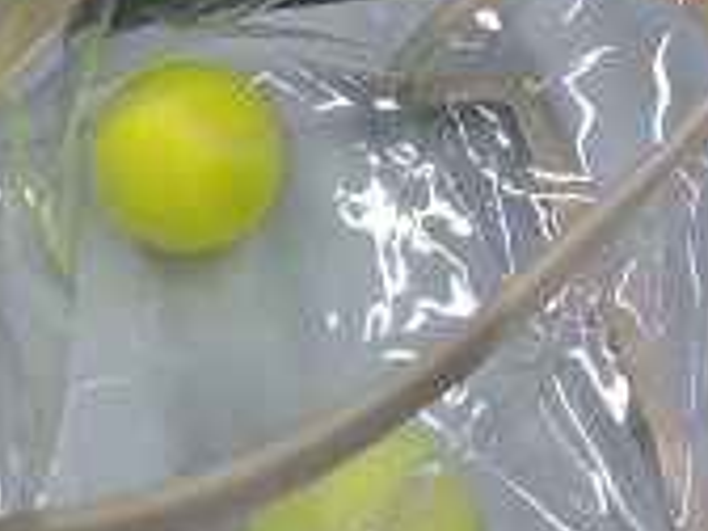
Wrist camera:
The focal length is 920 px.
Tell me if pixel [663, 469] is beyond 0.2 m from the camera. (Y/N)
Y
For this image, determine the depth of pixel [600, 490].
0.337 m
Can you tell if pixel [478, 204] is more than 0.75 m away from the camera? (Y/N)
N
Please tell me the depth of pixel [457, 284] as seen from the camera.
0.359 m
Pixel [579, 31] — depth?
0.358 m
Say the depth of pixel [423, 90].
0.376 m
